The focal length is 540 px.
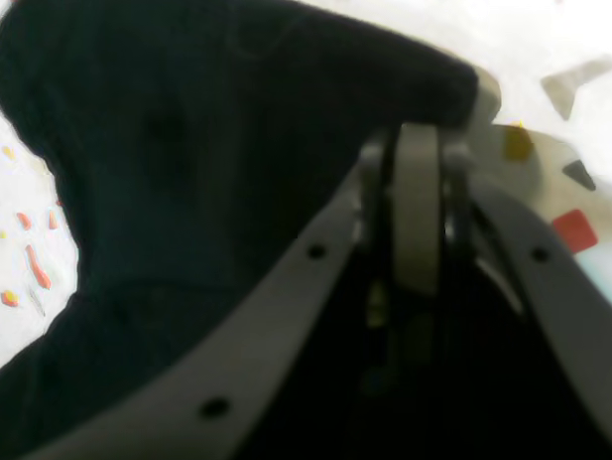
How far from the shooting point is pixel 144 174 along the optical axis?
177mm

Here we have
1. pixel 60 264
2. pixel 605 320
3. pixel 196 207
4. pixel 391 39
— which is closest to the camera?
pixel 605 320

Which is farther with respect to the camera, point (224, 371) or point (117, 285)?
point (117, 285)

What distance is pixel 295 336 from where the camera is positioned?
7.1 centimetres

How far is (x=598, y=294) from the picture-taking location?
0.230 feet

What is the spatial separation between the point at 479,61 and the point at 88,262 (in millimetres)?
154

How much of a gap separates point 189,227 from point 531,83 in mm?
107

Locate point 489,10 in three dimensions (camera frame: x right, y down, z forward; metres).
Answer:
(0.038, -0.046, 0.107)

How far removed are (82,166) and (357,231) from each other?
5.13 inches

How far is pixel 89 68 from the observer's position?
175mm

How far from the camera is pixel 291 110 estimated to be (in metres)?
0.135

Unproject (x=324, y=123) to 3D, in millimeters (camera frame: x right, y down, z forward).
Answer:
(5, -25, 131)

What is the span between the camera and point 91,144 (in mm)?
187

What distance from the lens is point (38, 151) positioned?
21.0 centimetres

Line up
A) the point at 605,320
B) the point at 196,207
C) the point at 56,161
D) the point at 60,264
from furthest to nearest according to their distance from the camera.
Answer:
the point at 60,264, the point at 56,161, the point at 196,207, the point at 605,320

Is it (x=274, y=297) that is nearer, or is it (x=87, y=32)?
(x=274, y=297)

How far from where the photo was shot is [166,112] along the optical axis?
163 millimetres

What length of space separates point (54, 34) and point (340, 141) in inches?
4.06

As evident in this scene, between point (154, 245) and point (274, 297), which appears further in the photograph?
point (154, 245)

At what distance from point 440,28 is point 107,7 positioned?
3.84 inches

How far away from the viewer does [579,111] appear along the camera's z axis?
10.2 cm

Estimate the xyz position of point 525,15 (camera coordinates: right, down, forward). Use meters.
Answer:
(0.044, -0.044, 0.103)

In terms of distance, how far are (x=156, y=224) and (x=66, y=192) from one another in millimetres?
43
